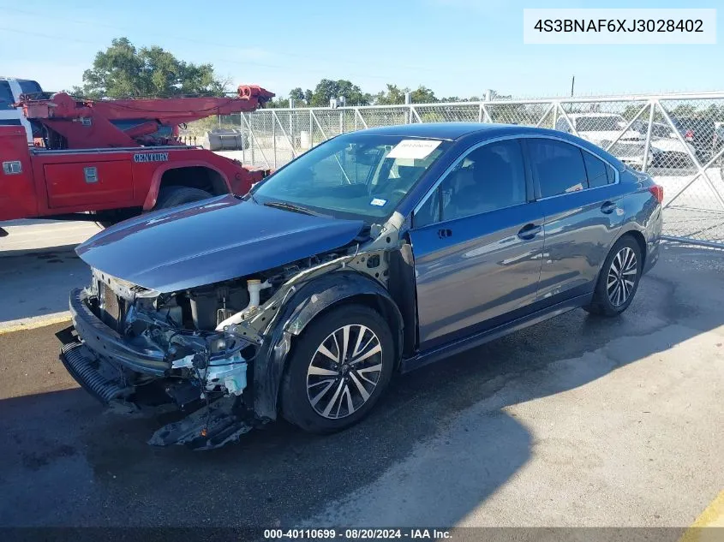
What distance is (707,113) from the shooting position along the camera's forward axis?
27.3 feet

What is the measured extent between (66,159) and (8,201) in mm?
808

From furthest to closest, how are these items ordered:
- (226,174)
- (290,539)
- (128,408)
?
(226,174), (128,408), (290,539)

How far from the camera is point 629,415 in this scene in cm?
377

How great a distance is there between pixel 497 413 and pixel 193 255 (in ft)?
7.08

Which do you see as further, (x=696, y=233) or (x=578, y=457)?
(x=696, y=233)

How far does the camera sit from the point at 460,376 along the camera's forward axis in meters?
4.26

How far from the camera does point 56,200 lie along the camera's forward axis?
6.96m

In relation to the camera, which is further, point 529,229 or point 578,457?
point 529,229

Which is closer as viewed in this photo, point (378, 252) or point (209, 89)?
point (378, 252)

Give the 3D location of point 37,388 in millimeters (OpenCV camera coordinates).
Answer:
(-2296, 830, 4062)

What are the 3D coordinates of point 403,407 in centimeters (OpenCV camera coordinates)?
(28, 90, 379)

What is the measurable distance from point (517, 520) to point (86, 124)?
7702mm

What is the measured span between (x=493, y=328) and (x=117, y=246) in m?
2.59

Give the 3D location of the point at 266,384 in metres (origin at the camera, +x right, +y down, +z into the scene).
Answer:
(-0.51, 0.60, 3.07)

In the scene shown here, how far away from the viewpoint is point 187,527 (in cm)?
272

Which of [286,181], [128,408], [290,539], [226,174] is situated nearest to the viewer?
[290,539]

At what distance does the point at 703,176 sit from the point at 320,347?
7529mm

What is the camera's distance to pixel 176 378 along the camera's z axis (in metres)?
3.14

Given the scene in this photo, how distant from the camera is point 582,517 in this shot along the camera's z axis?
282cm

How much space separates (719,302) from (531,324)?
9.50 ft

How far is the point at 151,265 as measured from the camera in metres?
3.11

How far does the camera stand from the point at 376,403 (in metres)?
3.77
